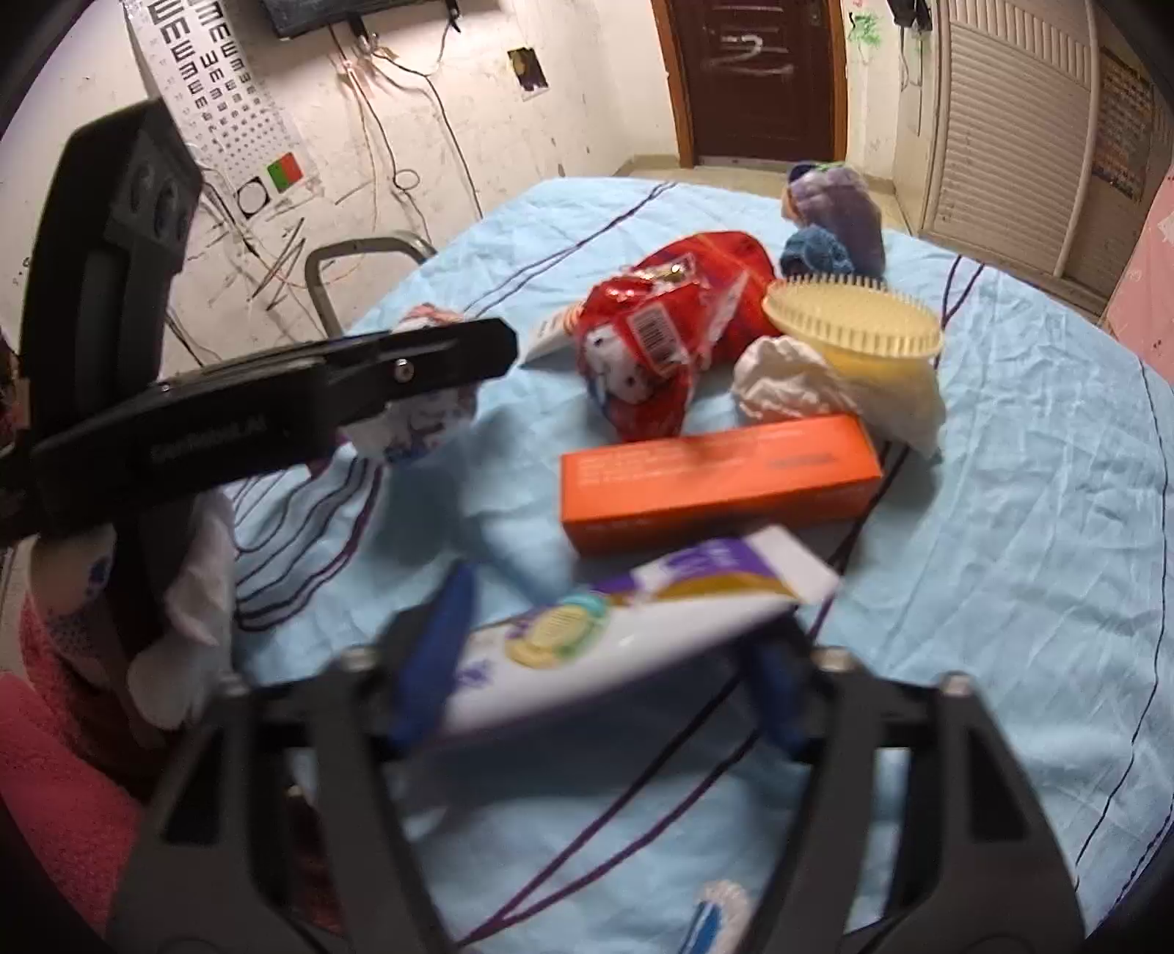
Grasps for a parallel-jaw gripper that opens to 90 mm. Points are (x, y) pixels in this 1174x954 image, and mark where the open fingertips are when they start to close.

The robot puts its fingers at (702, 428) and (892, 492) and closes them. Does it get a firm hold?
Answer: Yes

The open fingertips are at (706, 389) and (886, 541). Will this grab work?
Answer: Yes

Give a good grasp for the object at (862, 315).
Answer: [[712, 386], [899, 520]]

